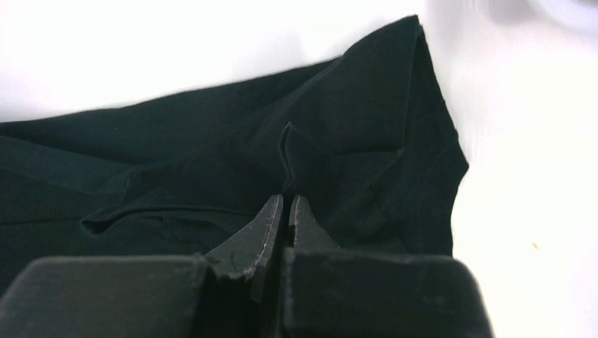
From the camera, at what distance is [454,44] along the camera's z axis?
0.246 metres

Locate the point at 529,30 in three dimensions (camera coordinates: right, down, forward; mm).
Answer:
(188, -110, 240)

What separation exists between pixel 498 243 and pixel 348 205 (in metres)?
0.136

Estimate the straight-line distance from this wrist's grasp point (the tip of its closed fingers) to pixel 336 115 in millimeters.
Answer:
124

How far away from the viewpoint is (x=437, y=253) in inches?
10.27

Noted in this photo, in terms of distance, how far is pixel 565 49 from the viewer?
239mm

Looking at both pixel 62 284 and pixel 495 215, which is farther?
pixel 495 215

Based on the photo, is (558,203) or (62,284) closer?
(62,284)

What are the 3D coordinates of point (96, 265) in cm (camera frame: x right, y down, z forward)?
(-2.2, 1.1, 3.4)

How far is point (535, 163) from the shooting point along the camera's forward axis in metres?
0.249

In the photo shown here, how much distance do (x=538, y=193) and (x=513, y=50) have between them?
120mm

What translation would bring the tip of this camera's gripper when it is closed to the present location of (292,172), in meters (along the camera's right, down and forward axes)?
(0.003, -0.013, 0.099)

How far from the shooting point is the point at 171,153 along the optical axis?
0.273m

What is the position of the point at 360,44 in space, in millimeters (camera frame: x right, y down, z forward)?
(53, -102, 248)

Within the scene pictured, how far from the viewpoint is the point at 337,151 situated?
0.835 ft

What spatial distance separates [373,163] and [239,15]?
17.1 centimetres

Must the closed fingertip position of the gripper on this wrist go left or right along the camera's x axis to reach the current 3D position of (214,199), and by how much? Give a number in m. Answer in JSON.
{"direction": "left", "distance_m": 0.066}

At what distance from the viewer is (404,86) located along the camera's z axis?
24.6 cm

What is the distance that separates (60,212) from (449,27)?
0.382 meters

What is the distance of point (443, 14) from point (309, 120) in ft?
0.457

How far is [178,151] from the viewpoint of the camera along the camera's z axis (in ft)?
0.894

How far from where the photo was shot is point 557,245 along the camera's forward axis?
0.254 metres

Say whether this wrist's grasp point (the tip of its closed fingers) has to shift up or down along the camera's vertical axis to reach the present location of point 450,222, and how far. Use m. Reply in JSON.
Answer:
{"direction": "down", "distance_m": 0.029}

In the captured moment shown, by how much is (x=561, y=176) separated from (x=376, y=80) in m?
0.174

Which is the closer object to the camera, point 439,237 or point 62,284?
point 62,284
